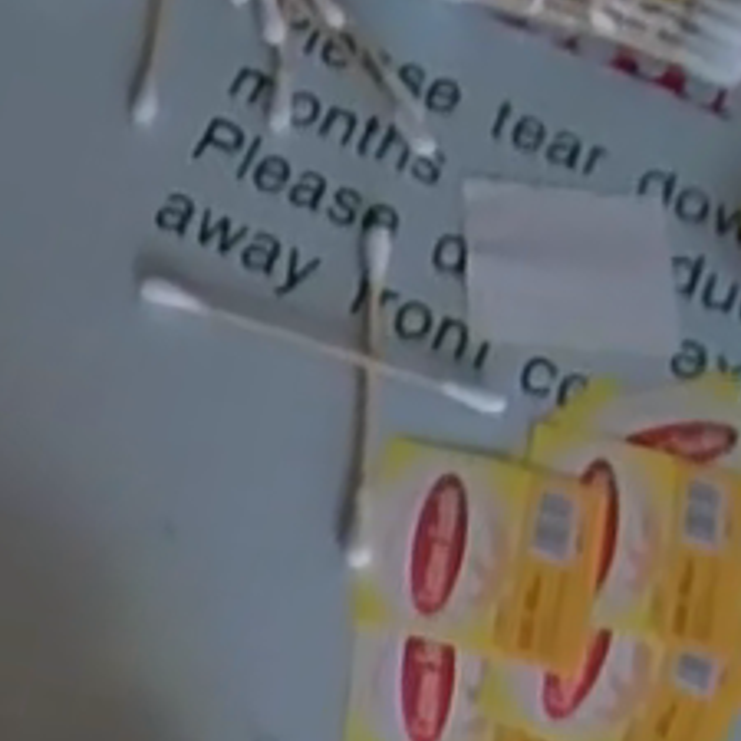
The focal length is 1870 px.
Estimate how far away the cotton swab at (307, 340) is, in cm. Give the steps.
Opposite edges: (140, 280), (504, 401)
Actual span ≈ 7.4 cm
Span in pixels = √((504 - 140)² + (401 - 280)²) = 384 px
Depth = focal length · actual span / span in pixels = 1870 · 7.4 / 384 = 36.0 cm
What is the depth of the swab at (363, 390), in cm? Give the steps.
Opposite edges: (378, 210), (348, 571)
Actual span ≈ 6.9 cm
Span in pixels = √((378 - 348)² + (571 - 210)²) = 362 px
Depth = focal length · actual span / span in pixels = 1870 · 6.9 / 362 = 35.6 cm
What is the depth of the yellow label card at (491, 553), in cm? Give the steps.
Opposite edges: (363, 531), (593, 575)
Actual span ≈ 4.3 cm
Span in pixels = √((593 - 363)² + (575 - 531)²) = 234 px
Depth = focal length · actual span / span in pixels = 1870 · 4.3 / 234 = 34.4 cm
